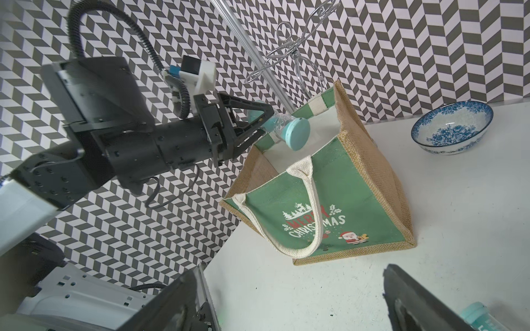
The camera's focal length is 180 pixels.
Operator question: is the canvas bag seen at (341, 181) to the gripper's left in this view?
nope
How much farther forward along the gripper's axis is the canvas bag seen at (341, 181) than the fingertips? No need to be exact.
approx. 0.16m
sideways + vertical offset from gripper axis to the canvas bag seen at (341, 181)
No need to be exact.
right by 0.08m; down by 0.03m
